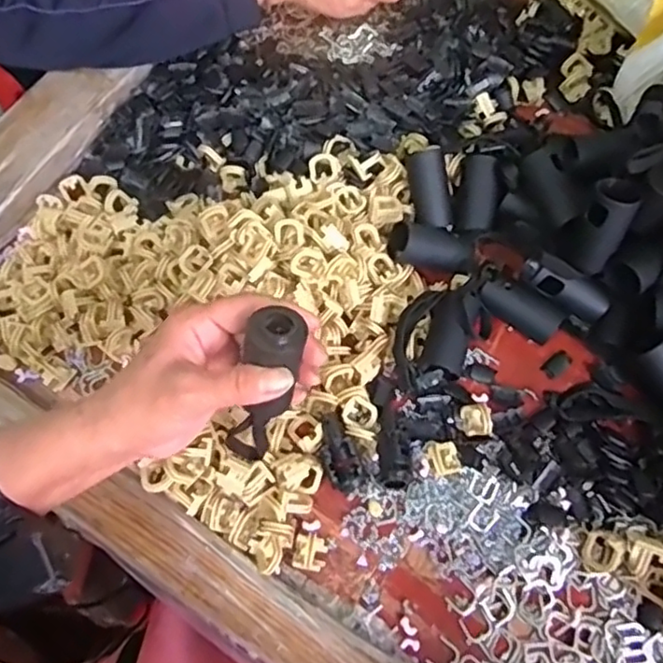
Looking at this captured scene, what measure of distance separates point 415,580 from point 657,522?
162mm

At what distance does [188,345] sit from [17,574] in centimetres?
14.2

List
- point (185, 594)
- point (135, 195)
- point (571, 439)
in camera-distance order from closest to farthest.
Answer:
1. point (185, 594)
2. point (571, 439)
3. point (135, 195)

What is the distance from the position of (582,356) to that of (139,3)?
435mm

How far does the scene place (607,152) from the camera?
47.7 centimetres

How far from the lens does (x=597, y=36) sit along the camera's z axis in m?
0.571

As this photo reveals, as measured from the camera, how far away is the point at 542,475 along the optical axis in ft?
1.438

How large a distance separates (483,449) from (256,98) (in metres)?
0.332

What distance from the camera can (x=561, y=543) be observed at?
1.394ft

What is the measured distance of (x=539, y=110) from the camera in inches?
21.88

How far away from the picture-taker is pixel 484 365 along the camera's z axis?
0.477m

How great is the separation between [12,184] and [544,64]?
1.539ft

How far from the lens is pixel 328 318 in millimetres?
459

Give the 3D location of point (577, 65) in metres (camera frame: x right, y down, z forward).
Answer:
(0.217, -0.235, 0.554)

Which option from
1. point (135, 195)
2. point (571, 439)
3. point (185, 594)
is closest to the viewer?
point (185, 594)

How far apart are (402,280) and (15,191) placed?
1.027 feet

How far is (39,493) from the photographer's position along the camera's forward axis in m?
0.330

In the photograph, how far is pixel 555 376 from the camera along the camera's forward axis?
0.476m

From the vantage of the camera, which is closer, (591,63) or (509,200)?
(509,200)

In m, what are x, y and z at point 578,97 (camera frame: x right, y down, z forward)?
(0.219, -0.208, 0.557)

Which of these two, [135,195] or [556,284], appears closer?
[556,284]

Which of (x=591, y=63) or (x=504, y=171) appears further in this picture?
(x=591, y=63)

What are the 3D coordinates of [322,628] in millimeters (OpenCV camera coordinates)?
(-6, 185, 398)
